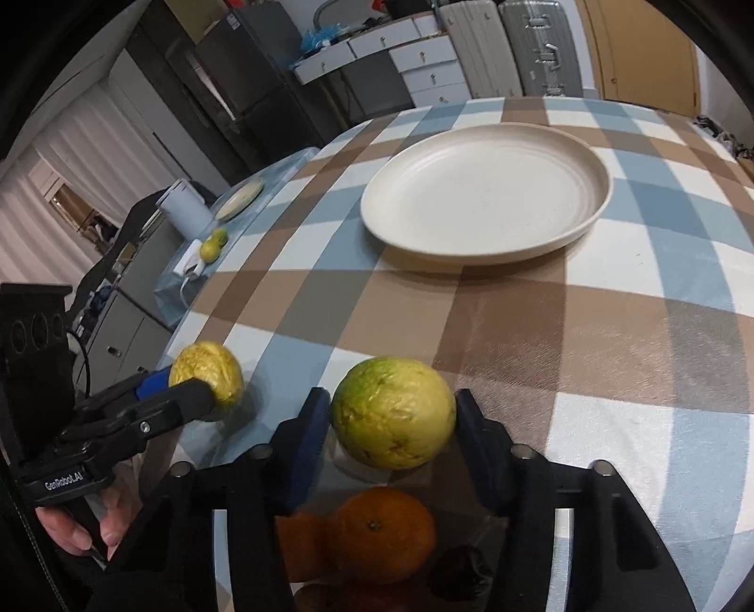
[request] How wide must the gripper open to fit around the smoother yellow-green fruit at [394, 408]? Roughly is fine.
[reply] A gripper closing on the smoother yellow-green fruit at [394, 408] needs an opening of about 5 centimeters.
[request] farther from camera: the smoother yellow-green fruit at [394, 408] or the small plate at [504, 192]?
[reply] Seen from the camera, of the smoother yellow-green fruit at [394, 408] and the small plate at [504, 192] the further one is the small plate.
